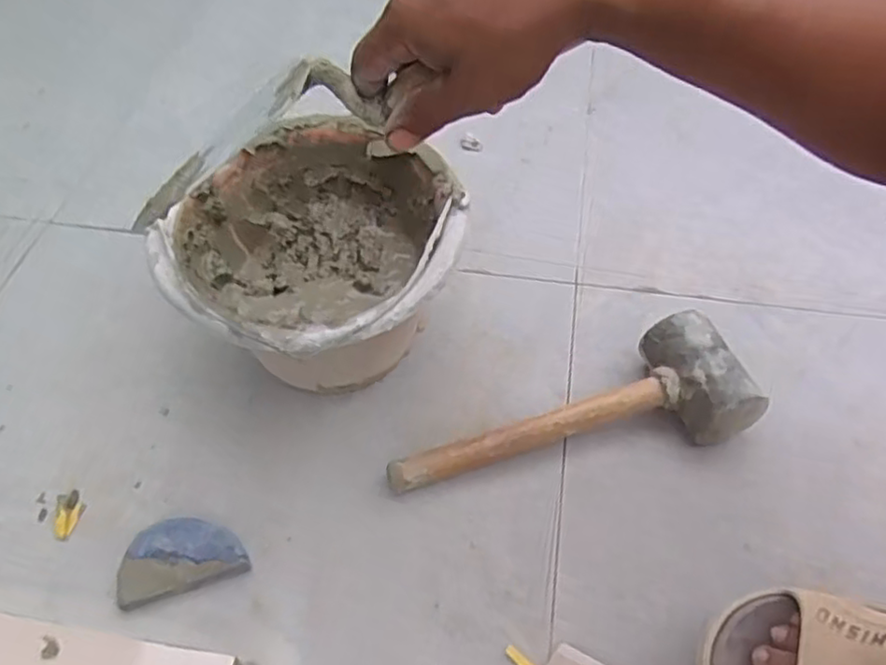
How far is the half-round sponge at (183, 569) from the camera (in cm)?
53.2
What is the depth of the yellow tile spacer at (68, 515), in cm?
55.6
